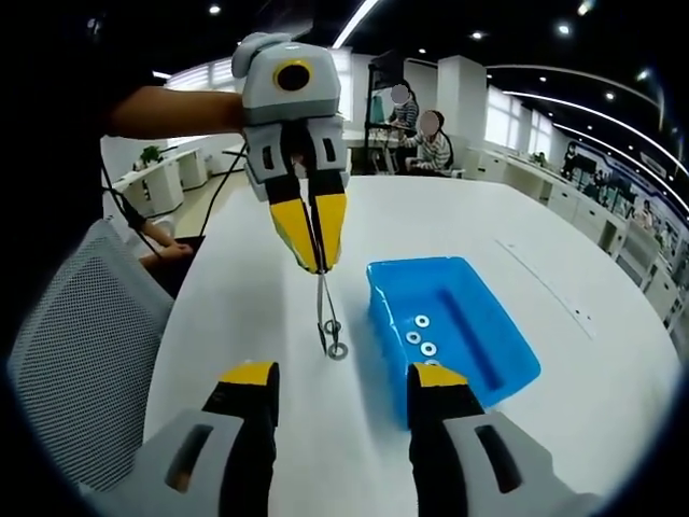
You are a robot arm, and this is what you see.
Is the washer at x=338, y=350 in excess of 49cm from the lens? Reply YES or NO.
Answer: NO
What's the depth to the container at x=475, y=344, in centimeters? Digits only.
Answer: 20.5
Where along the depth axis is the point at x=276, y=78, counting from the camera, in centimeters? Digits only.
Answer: 11.6
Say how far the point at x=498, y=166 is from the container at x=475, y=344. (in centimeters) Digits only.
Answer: 317.8
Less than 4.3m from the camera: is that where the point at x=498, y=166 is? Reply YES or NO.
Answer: YES
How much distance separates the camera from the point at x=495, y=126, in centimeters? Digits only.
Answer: 345.6
